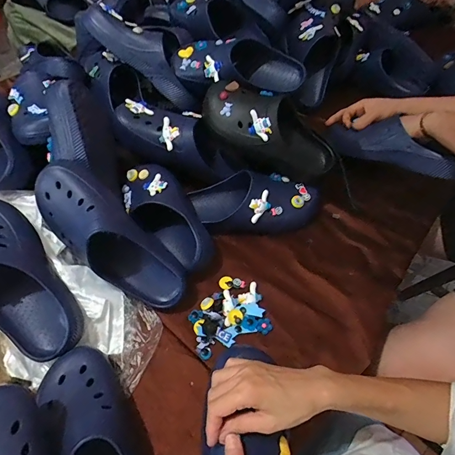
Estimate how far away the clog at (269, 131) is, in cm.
64.2
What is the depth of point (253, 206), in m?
0.607
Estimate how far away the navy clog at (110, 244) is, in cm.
53.2
